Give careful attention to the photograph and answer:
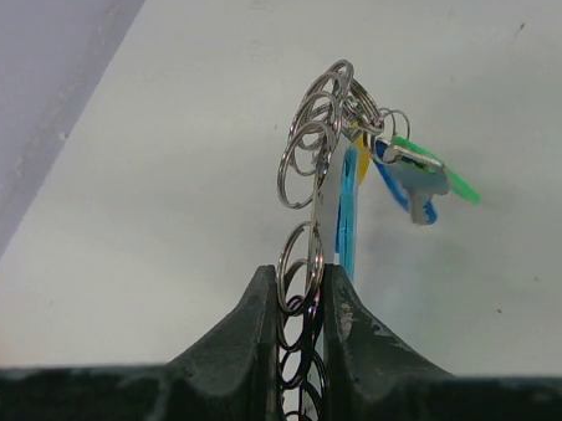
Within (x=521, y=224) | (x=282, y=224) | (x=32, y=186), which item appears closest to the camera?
(x=521, y=224)

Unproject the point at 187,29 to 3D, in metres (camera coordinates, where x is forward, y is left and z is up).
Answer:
(0.512, 0.097, 0.189)

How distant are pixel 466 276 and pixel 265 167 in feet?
0.545

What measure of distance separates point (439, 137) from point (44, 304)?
1.224 feet

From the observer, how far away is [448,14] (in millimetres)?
294

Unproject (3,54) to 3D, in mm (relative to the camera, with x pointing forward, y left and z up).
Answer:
(546, 303, 172)

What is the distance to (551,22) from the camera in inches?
9.68

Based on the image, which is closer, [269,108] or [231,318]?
[231,318]

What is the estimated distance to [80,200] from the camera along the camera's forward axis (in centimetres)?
49.0

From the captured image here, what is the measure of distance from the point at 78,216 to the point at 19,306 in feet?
0.333

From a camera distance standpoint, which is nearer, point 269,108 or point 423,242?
point 423,242

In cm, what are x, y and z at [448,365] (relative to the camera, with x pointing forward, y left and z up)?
(20.6, -7.3, -6.8)

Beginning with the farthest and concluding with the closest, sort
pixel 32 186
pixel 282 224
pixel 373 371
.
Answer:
1. pixel 32 186
2. pixel 282 224
3. pixel 373 371

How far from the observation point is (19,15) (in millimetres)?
551

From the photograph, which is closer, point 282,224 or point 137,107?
point 282,224

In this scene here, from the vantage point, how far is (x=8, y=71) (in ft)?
1.809

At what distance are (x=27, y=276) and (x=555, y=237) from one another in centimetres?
47.0

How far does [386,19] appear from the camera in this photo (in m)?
0.327

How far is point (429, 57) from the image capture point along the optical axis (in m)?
0.288

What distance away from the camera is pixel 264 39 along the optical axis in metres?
0.411

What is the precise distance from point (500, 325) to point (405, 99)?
0.476 feet

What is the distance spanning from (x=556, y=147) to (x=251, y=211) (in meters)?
0.187

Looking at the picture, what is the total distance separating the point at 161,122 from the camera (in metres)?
0.457
